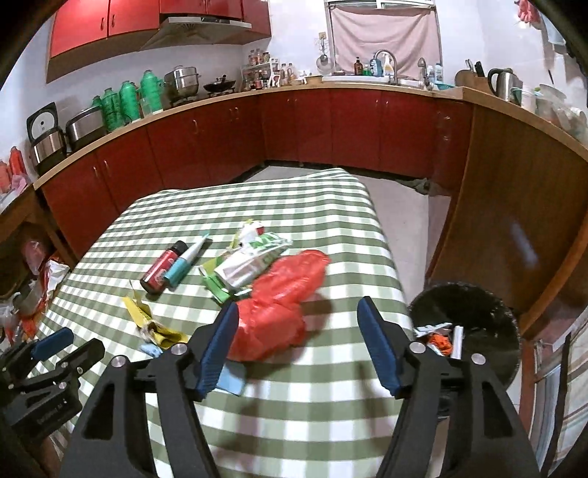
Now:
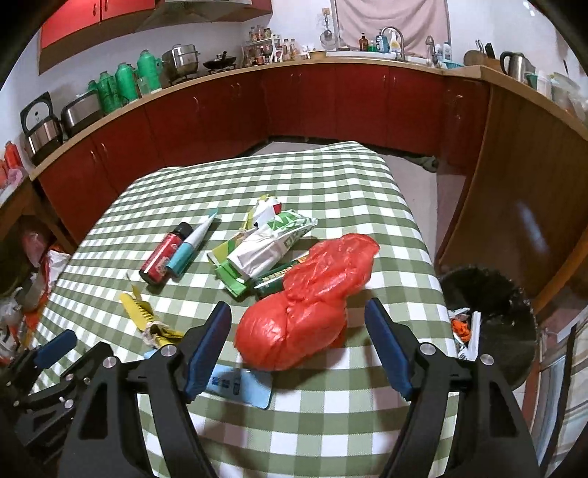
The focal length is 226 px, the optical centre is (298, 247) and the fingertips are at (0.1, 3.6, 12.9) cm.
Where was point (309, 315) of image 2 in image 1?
[268, 315]
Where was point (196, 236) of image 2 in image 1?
[190, 253]
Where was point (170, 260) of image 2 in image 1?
[167, 272]
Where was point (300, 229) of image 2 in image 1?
[276, 249]
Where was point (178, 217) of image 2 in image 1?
[175, 236]
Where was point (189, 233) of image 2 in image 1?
[184, 250]
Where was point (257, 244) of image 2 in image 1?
[240, 260]
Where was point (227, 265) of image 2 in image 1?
[214, 277]
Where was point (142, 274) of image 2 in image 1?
[142, 282]
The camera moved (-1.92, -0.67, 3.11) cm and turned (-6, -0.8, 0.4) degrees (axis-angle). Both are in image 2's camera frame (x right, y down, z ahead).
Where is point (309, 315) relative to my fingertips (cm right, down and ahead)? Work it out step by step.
Match in image 1: (268, 315)
Lens distortion: small
With the camera's turn undone = (268, 315) rotated by (6, 0.8, -0.4) degrees = (272, 290)
Shift in x = 272 - 309 = -37 px
Pixels from centre = 272 - 298 = -26 px
Depth = (focal length * move right - pixels from centre * move ahead) / shift = (226 * (-1.92) - (-26) * 3.11) / (-37) = (-433.92 - (-80.86)) / (-37) = -353.06 / (-37) = 9.5 cm
Right of the camera = (x - centre x) * depth / focal length = (309 - 298) * 9.5 / 226 = 0.5 cm
Down from the camera = (y - centre y) * depth / focal length = (315 - 247) * 9.5 / 226 = 2.9 cm
From the fingertips = (right, down, depth) - fingertips = (0.5, 2.9, 9.5) - (0.1, 3.6, 12.9) = (0.4, -0.7, -3.4) cm
Would closing now pinch that exact spot? maybe
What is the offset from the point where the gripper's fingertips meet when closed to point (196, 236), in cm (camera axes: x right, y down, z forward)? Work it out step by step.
Match in image 1: (190, 253)
Lens distortion: small
With the camera's turn undone = (190, 253) rotated by (6, 0.8, -0.4) degrees = (194, 230)
Shift in y = 230 - 236 = -6 px, too small to triangulate
Depth by eye: about 20.1 cm
Right of the camera: about -9.8 cm
Down from the camera: about -1.1 cm
From the fingertips = (right, down, depth) - fingertips = (-9.8, -1.1, 20.1) - (0.1, 3.6, 12.9) = (-9.9, -4.7, 7.2) cm
Would closing now pinch that exact spot? no
